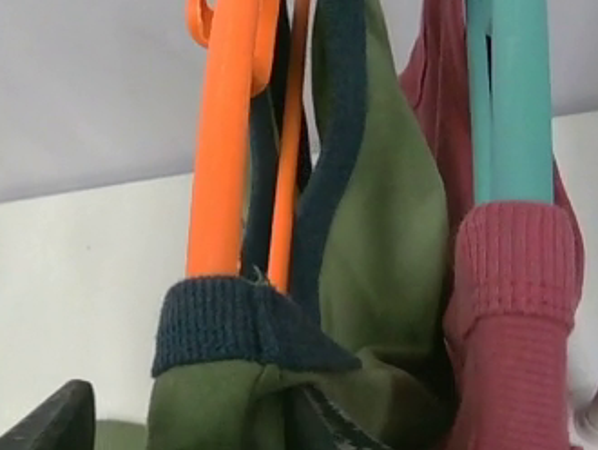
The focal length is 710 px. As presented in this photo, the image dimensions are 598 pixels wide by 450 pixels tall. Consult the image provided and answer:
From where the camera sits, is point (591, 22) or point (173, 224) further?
point (173, 224)

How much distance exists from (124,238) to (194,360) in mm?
615

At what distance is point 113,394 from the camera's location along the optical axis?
2.049ft

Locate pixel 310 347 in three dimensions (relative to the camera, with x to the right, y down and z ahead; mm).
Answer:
(2, 23, 136)

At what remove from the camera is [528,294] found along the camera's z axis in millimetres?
124

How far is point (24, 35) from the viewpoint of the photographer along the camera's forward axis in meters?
0.59

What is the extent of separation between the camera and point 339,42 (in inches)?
6.17

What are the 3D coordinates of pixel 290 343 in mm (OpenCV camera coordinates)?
(-2, 22, 130)

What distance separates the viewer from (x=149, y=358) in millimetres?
638

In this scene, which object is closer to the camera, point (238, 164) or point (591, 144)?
point (238, 164)

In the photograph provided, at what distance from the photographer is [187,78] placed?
644 mm

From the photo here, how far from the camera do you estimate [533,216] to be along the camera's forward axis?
128 millimetres

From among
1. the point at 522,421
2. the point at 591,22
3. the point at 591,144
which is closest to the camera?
the point at 522,421

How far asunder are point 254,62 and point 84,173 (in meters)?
0.63

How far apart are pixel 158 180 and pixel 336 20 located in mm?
609

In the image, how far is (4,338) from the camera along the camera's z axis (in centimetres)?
67.1

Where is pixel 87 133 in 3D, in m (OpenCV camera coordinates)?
(-0.208, -0.091, 0.692)

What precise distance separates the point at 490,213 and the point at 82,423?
8.2 centimetres

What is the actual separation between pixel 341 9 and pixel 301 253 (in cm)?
5.3

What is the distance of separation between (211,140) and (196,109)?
1.818 feet

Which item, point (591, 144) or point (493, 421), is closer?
point (493, 421)

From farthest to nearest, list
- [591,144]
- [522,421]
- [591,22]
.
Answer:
[591,144], [591,22], [522,421]

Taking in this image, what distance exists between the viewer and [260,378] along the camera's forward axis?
0.12m
